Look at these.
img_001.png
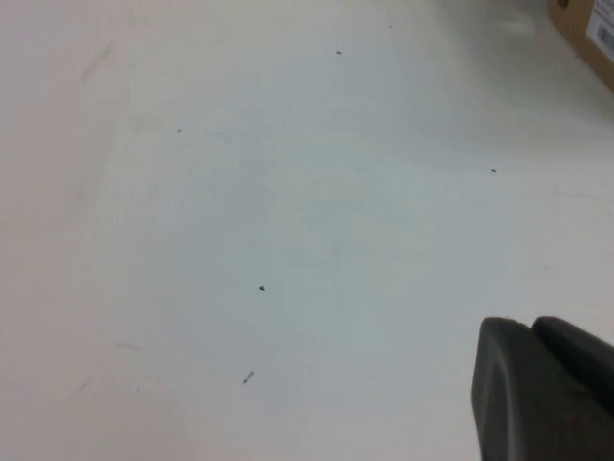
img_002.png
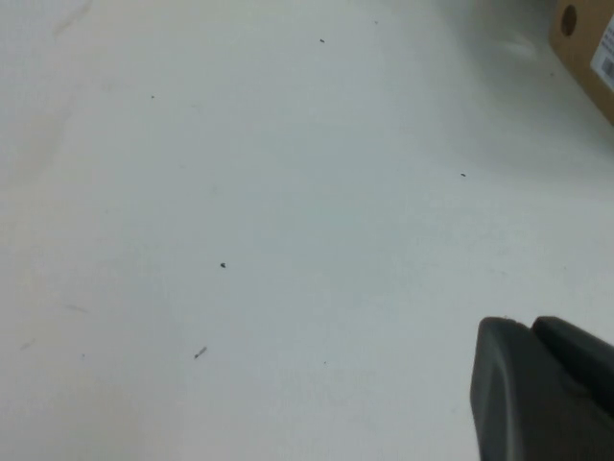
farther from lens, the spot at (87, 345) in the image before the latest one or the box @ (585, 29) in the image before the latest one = box @ (585, 29) in the image before the latest one
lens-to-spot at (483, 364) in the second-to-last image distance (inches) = 4.3
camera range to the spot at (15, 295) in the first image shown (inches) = 11.0
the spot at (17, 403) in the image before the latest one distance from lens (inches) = 9.4
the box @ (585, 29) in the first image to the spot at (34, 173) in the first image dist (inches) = 16.9
